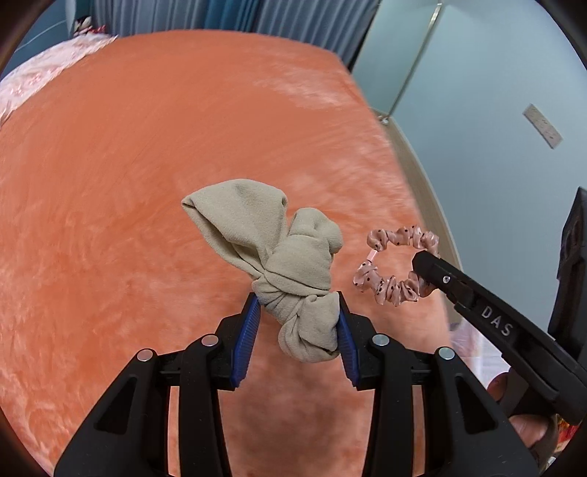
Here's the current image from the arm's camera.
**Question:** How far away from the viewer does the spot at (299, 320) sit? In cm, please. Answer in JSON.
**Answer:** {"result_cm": 10}

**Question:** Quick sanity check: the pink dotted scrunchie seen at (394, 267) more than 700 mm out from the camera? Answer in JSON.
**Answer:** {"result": false}

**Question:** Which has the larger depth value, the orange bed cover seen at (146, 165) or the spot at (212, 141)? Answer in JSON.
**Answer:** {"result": "spot at (212, 141)"}

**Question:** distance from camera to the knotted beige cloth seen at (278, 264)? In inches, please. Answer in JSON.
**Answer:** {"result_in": 4}

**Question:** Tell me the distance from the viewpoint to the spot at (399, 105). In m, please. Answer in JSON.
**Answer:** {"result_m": 1.51}

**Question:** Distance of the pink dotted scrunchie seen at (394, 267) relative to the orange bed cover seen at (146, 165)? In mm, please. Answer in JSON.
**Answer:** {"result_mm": 371}

